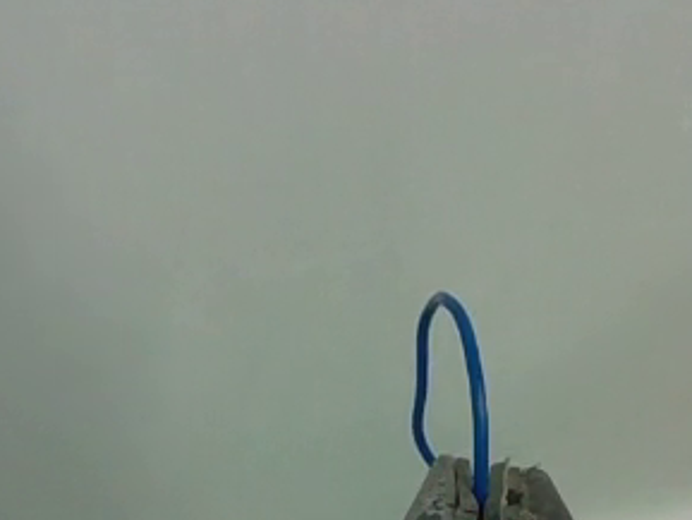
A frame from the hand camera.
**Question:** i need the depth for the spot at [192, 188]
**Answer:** Somewhere near 15.8 in.

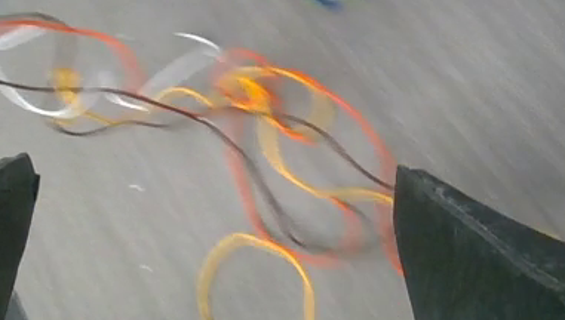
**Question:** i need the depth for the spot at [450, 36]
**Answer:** Somewhere near 12.6 in.

